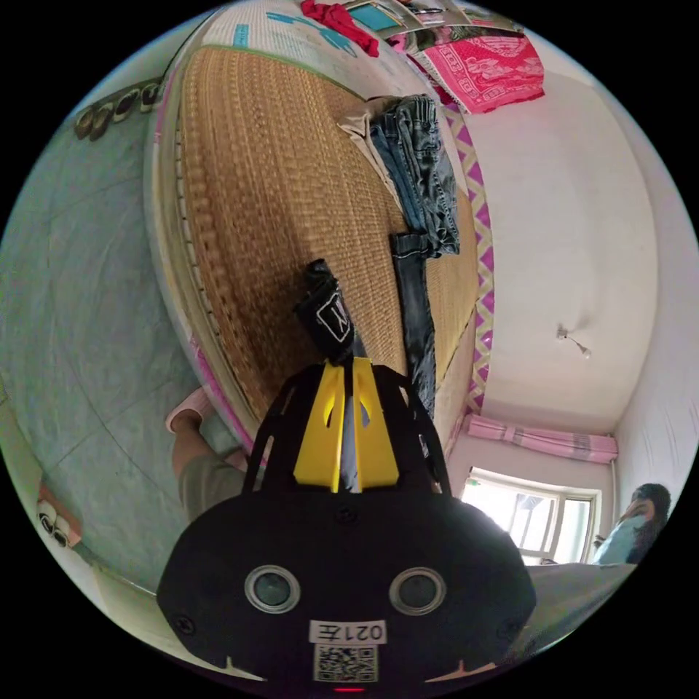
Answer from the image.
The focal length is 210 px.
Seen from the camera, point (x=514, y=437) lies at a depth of 195.5 centimetres.
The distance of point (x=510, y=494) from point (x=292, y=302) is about 289.5 centimetres.
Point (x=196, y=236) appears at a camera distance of 13.6 centimetres.
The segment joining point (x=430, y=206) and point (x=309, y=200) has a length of 32.5 centimetres.
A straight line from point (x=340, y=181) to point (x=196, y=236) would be 25.4 centimetres long.
